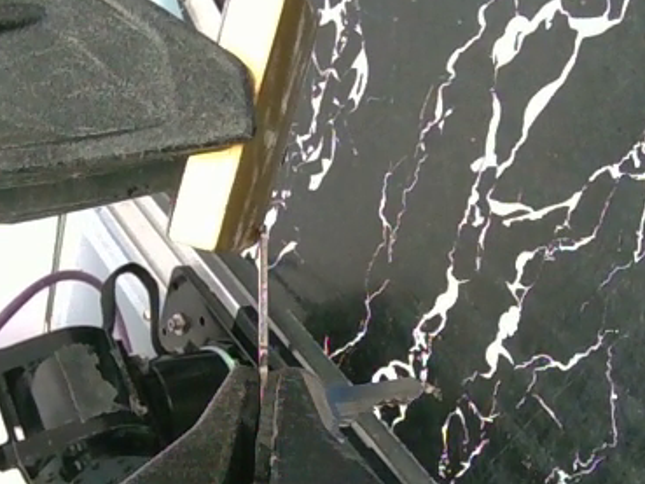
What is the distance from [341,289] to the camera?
1.285ft

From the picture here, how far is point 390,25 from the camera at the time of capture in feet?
1.161

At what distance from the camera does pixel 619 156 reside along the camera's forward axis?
26.9 cm

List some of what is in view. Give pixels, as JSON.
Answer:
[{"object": "small silver key", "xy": [261, 315]}]

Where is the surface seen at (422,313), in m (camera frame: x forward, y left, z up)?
(0.348, -0.045, -0.033)

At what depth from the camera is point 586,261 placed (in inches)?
11.08

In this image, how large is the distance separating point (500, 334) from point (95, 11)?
23.7 cm

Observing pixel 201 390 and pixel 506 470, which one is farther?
pixel 201 390

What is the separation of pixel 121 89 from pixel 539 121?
0.698 feet

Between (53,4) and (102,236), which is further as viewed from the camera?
(102,236)

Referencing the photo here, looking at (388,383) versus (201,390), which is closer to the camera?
(388,383)

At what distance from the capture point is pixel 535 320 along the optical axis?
300 millimetres

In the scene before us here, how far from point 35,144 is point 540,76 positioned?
0.225 metres

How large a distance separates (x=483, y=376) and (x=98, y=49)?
9.68 inches

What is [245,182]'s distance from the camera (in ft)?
0.404

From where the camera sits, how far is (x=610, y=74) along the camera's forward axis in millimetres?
271

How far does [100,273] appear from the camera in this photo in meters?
0.640

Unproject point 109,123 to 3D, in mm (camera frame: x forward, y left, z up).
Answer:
(115, 32, 18)
